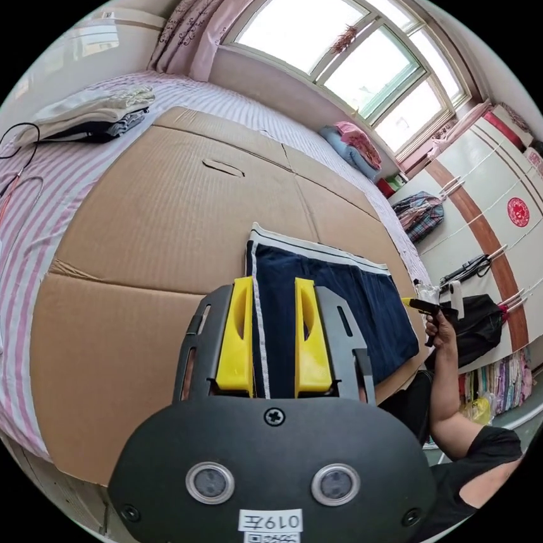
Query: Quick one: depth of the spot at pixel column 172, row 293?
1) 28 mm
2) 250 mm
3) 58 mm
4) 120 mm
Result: 2
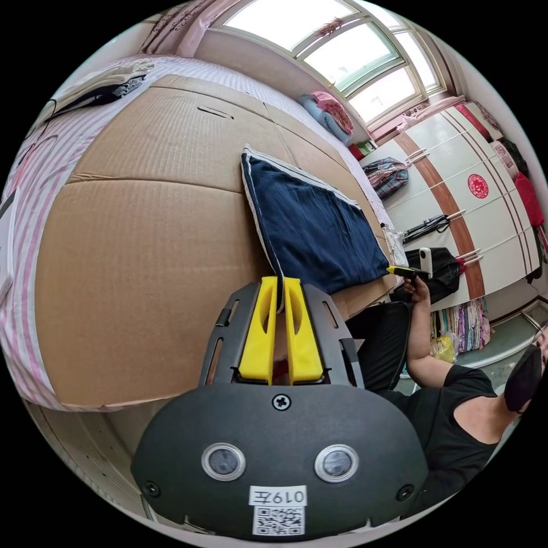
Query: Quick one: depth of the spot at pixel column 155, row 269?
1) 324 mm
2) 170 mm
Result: 2
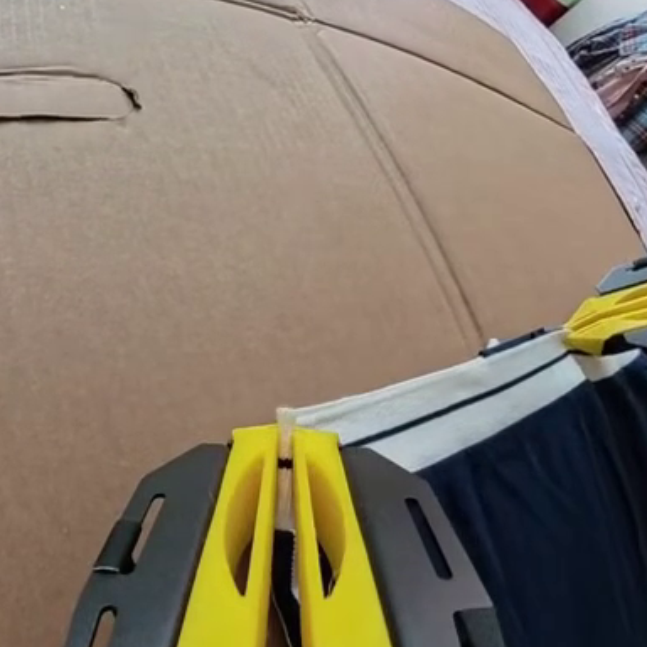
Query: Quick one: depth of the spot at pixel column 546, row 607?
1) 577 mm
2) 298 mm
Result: 2
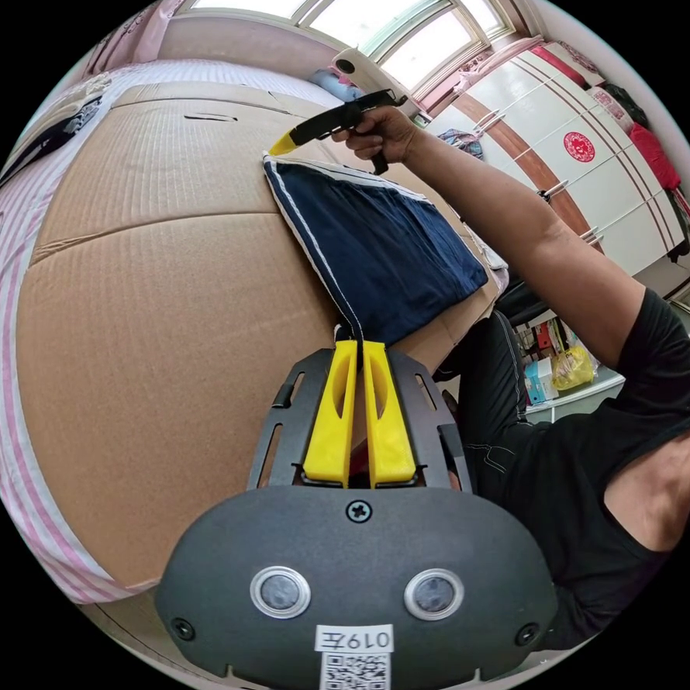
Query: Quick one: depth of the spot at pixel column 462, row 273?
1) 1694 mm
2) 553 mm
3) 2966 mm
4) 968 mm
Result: 2
